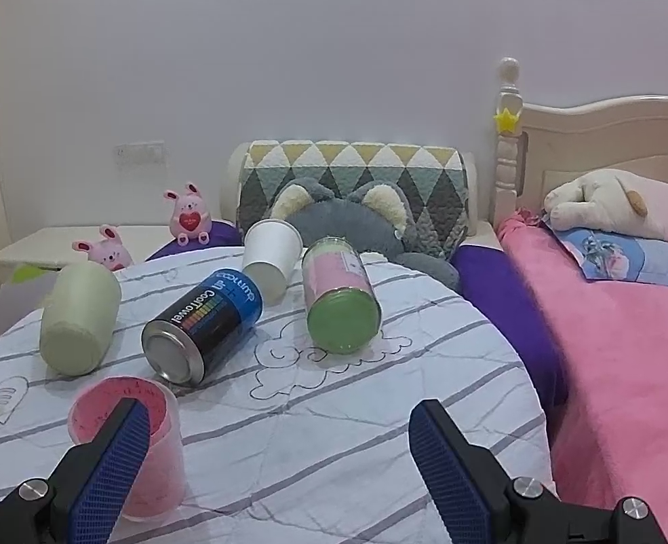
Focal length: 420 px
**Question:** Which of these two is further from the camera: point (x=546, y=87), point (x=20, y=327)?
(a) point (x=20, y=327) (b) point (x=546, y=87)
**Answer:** b

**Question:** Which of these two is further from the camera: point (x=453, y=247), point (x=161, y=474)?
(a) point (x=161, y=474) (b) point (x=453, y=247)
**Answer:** b

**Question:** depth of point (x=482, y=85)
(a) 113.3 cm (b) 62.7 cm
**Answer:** a

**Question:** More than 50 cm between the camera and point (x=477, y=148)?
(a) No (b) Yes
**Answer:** b

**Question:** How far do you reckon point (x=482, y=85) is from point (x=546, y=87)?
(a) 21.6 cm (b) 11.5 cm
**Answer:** a

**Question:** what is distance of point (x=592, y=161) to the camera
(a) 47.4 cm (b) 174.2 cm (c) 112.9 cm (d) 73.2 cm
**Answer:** c

